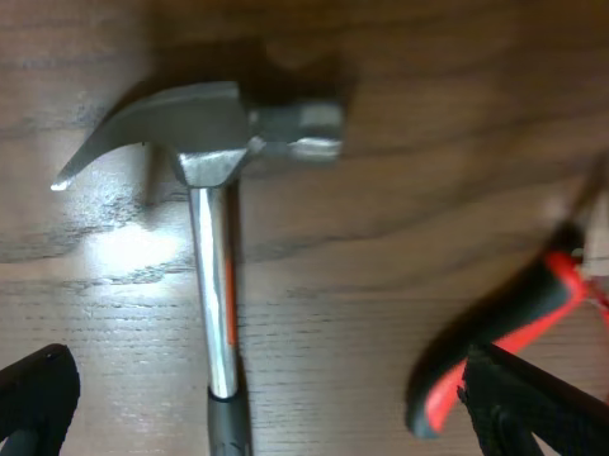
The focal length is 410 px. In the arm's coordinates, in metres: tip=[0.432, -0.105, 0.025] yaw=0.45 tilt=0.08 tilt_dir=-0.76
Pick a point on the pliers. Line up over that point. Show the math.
Pliers: pixel (591, 267)
Spot straight below the gripper: (259, 281)
Offset right in the picture ≈ 0.091 m
Offset up in the picture ≈ 0.013 m
Picture right, in the arm's axes = (cos(yaw), sin(yaw)) = (cos(0.45), sin(0.45)) = (0.900, 0.435)
Picture up, in the arm's axes = (-sin(yaw), cos(yaw)) = (-0.435, 0.900)
Move = offset right * picture right + offset up * picture up = 0.091 * (0.900, 0.435) + 0.013 * (-0.435, 0.900) = (0.076, 0.051) m
New position = tip + move = (0.432, -0.105) + (0.076, 0.051) = (0.508, -0.054) m
Length of the move = sqrt(0.076^2 + 0.051^2) = 0.092 m
Lined up already (within 0.02 m)? 0.092 >= 0.02, so no
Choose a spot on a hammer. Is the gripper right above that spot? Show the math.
Hammer: pixel (217, 131)
Spot straight below the gripper: (259, 281)
Offset right in the picture ≈ -0.009 m
Offset up in the picture ≈ 0.052 m
Picture right, in the arm's axes = (cos(yaw), sin(yaw)) = (cos(0.45), sin(0.45)) = (0.900, 0.435)
Picture up, in the arm's axes = (-sin(yaw), cos(yaw)) = (-0.435, 0.900)
Move = offset right * picture right + offset up * picture up = -0.009 * (0.900, 0.435) + 0.052 * (-0.435, 0.900) = (-0.031, 0.043) m
New position = tip + move = (0.432, -0.105) + (-0.031, 0.043) = (0.401, -0.062) m
Length of the move = sqrt((-0.031)^2 + 0.043^2) = 0.053 m
Lined up (within 0.02 m)? 0.053 >= 0.02, so no
